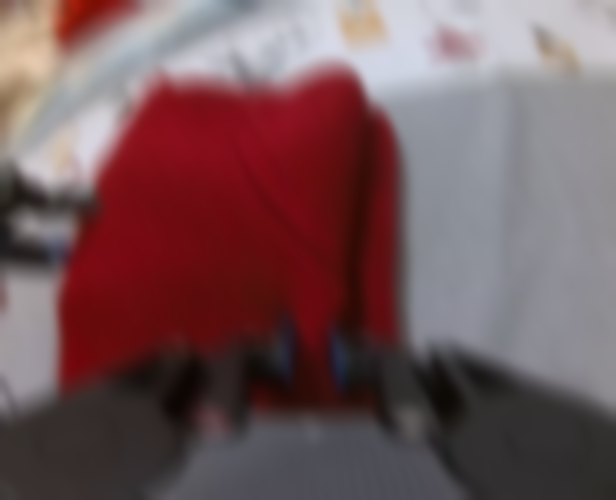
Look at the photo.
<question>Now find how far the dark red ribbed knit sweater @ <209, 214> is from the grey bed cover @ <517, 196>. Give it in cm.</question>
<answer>21.5 cm</answer>
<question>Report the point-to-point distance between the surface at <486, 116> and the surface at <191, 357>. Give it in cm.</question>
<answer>29.8 cm</answer>
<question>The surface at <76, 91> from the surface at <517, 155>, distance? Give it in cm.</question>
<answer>97.3 cm</answer>
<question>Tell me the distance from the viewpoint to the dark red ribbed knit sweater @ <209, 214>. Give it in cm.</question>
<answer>17.6 cm</answer>
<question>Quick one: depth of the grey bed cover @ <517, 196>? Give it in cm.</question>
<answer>21.5 cm</answer>
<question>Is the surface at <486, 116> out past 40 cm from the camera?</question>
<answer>no</answer>
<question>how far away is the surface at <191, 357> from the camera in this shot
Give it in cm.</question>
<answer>8.6 cm</answer>
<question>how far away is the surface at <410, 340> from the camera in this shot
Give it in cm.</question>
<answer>19.8 cm</answer>
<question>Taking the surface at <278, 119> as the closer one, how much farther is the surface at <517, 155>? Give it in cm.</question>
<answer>3.0 cm</answer>
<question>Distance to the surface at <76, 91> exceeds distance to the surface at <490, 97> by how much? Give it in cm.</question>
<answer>40.2 cm</answer>
